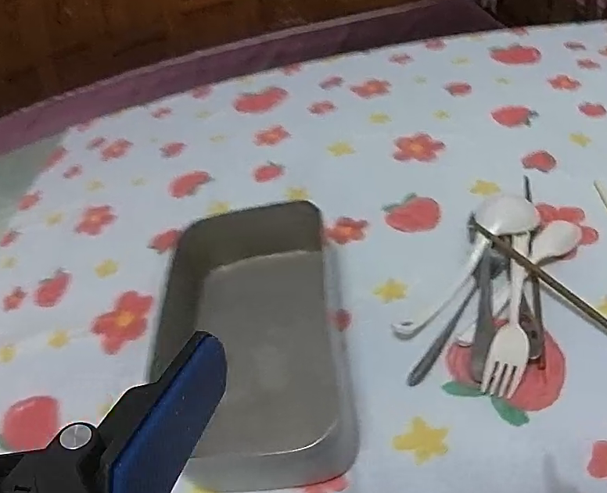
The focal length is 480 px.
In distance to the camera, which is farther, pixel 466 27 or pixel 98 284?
pixel 466 27

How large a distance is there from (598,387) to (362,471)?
158 millimetres

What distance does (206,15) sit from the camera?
4.181ft

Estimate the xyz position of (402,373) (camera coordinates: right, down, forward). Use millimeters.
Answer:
(63, 86, 309)

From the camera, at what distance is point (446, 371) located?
0.988 feet

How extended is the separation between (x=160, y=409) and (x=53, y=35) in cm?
162.4

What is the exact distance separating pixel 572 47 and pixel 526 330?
54.9 centimetres

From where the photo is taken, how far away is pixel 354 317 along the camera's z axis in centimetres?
35.4

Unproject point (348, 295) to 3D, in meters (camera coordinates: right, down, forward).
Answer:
(0.034, 0.038, 0.372)

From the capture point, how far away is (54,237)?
0.543 m

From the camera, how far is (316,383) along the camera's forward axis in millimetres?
320

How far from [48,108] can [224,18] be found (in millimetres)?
614

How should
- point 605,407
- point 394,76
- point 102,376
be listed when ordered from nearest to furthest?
point 605,407, point 102,376, point 394,76

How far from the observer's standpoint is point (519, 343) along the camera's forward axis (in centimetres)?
27.6

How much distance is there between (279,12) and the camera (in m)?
1.261

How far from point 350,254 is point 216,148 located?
0.911ft

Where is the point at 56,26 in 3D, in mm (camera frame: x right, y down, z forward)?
(-847, -660, 1302)

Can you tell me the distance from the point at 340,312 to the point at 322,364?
0.048m

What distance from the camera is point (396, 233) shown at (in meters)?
0.408

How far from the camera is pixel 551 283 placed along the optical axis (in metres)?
0.318

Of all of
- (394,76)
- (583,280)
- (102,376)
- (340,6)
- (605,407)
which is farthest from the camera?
(340,6)

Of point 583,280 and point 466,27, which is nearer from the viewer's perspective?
point 583,280

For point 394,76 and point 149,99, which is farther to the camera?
point 149,99
